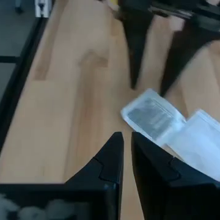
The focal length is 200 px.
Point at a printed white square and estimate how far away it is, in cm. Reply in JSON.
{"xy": [153, 116], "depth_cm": 20.9}
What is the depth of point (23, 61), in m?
0.251
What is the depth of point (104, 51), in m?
0.265
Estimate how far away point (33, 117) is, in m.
0.208
